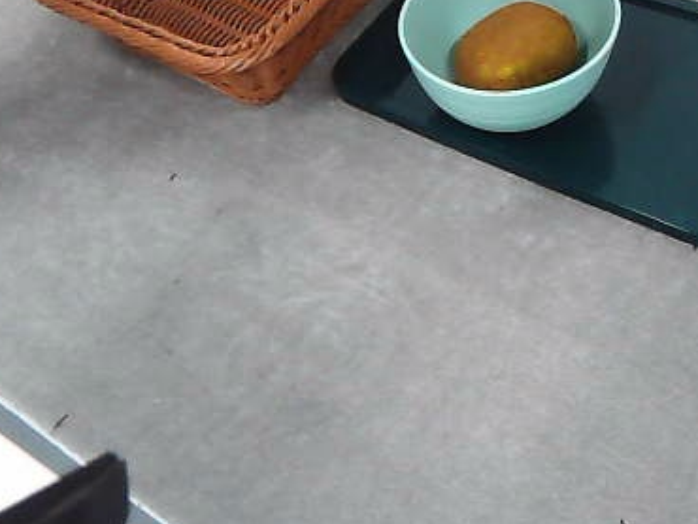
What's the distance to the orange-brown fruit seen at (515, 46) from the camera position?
The depth is 45.8 centimetres.

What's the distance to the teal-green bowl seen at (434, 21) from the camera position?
The depth is 49.2 centimetres.

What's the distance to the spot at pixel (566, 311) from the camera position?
The depth is 41.2 centimetres.

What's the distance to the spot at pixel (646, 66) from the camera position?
The depth is 48.9 centimetres.

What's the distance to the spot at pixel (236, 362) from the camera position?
The depth is 43.5 centimetres.

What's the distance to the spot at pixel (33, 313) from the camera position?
The depth is 48.0 centimetres.

